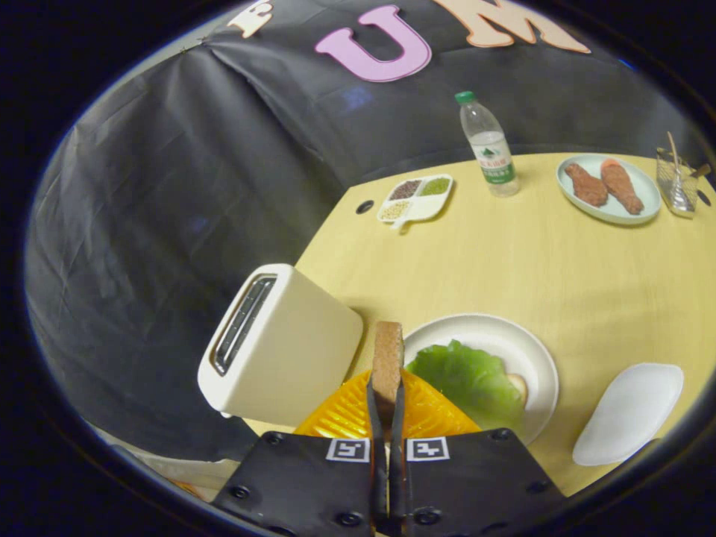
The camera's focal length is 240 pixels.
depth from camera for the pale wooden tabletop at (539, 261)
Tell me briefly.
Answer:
About 0.26 metres.
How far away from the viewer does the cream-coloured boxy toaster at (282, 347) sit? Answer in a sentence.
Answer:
I'd estimate 0.24 metres.
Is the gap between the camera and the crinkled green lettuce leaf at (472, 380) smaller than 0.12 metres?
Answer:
No.
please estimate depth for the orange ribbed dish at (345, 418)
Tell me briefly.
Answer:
Close to 0.09 metres.
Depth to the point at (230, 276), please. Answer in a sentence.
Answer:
It's 0.71 metres away.
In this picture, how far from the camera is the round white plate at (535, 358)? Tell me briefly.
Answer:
0.18 metres, roughly.
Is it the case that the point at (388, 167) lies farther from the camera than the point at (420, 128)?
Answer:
Yes.
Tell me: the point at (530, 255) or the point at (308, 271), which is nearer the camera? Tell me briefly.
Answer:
The point at (530, 255), by the look of it.
